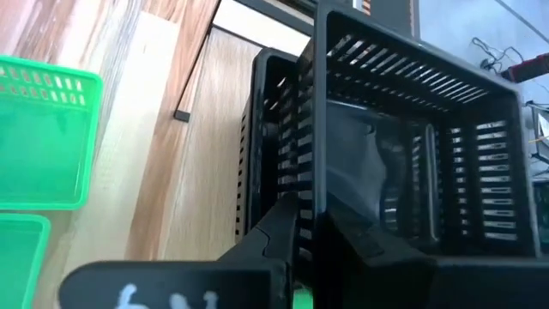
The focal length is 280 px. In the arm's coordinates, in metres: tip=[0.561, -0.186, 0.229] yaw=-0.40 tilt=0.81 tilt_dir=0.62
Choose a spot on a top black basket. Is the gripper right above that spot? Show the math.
Top black basket: pixel (378, 82)
Where the gripper would land: (231, 218)
Gap right in the image ≈ 0.062 m
Gap up in the image ≈ 0.078 m
Image right, in the arm's axes = (cos(yaw), sin(yaw)) = (cos(-0.40), sin(-0.40)) = (0.921, -0.389)
Image up, in the arm's axes = (-sin(yaw), cos(yaw)) = (0.389, 0.921)
Move = gap right * image right + gap up * image up = 0.062 * (0.921, -0.389) + 0.078 * (0.389, 0.921) = (0.087, 0.048) m
Target = tip + move = (0.561, -0.186) + (0.087, 0.048) = (0.648, -0.138) m
Length of the move = sqrt(0.087^2 + 0.048^2) = 0.099 m
Lined up (within 0.02 m)? 0.099 >= 0.02, so no
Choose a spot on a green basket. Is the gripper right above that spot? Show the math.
Green basket: pixel (50, 93)
Where the gripper would land: (231, 218)
Gap right in the image ≈ -0.134 m
Gap up in the image ≈ 0.112 m
Image right, in the arm's axes = (cos(yaw), sin(yaw)) = (cos(-0.40), sin(-0.40)) = (0.921, -0.389)
Image up, in the arm's axes = (-sin(yaw), cos(yaw)) = (0.389, 0.921)
Move = gap right * image right + gap up * image up = -0.134 * (0.921, -0.389) + 0.112 * (0.389, 0.921) = (-0.080, 0.155) m
Target = tip + move = (0.561, -0.186) + (-0.080, 0.155) = (0.481, -0.031) m
Length of the move = sqrt((-0.080)^2 + 0.155^2) = 0.174 m
Lined up (within 0.02 m)? 0.174 >= 0.02, so no
